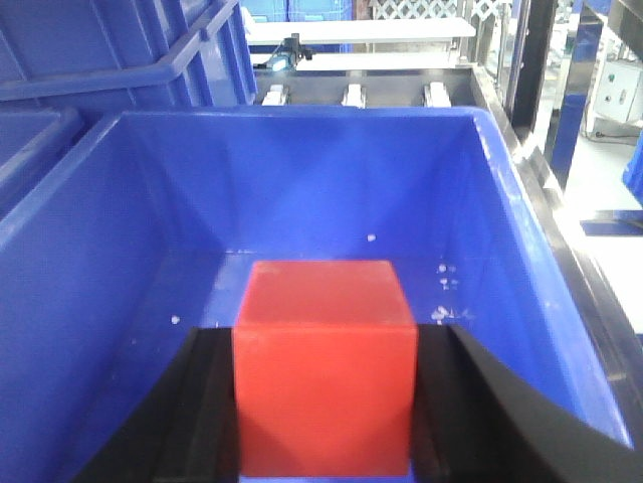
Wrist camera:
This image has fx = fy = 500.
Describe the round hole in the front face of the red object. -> There is no round hole in it; the front face looks plain and solid.
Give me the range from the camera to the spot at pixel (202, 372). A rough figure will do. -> The spot at pixel (202, 372) sits 10 centimeters from the camera.
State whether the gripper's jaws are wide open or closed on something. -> Closed on an object
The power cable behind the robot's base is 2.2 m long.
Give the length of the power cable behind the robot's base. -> 2.2 m
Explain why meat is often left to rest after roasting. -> Resting lets the juices settle back through the meat so fewer run out when it is carved.
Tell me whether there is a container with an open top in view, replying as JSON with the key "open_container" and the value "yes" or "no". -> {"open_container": "yes"}
